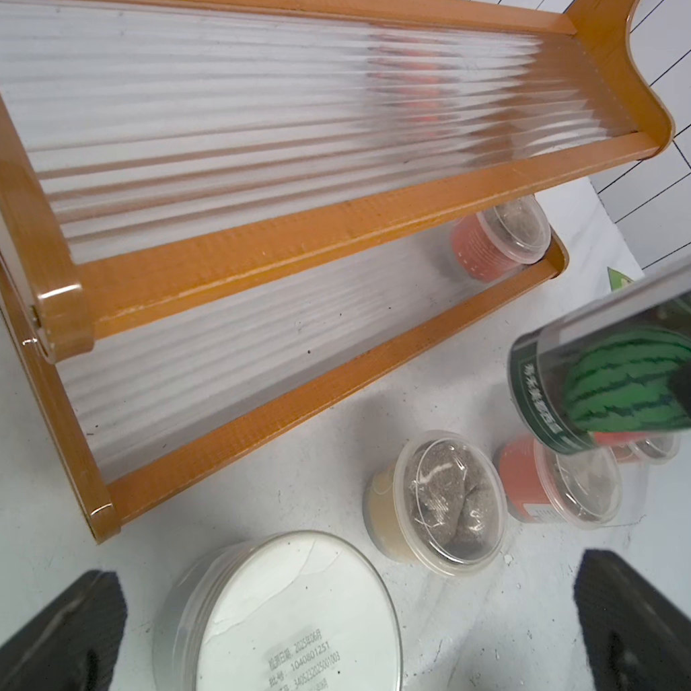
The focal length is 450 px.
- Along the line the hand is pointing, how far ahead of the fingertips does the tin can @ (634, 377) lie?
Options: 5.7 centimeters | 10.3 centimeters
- 10.3 centimeters
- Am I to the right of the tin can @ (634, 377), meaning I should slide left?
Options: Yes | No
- No
